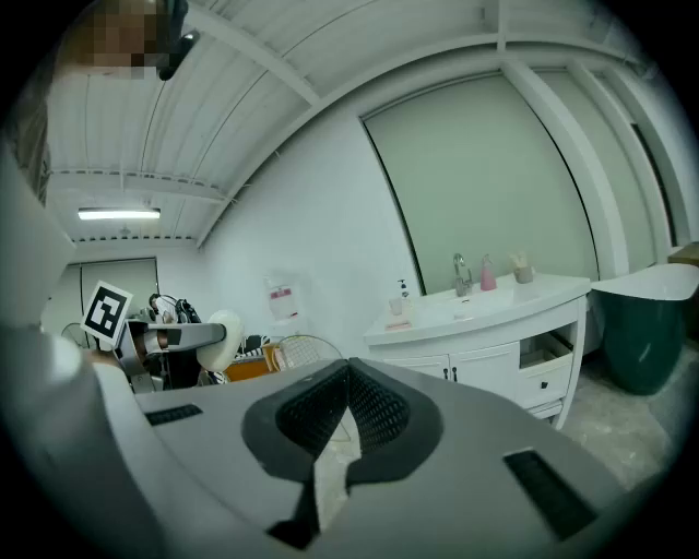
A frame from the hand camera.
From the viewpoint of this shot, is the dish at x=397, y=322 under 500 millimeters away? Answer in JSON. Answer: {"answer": false}
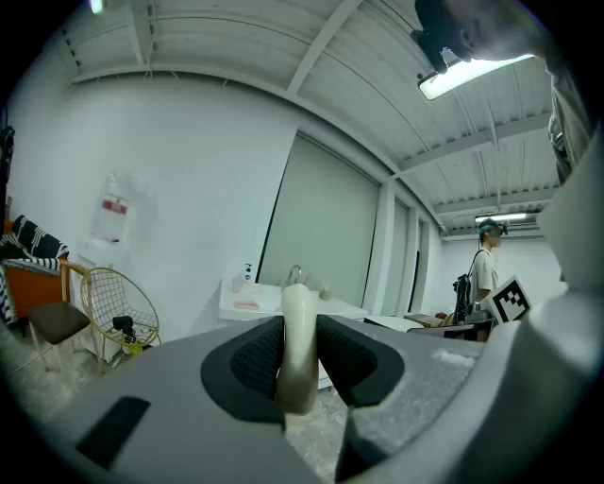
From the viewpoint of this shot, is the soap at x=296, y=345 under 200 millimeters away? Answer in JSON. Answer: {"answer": true}
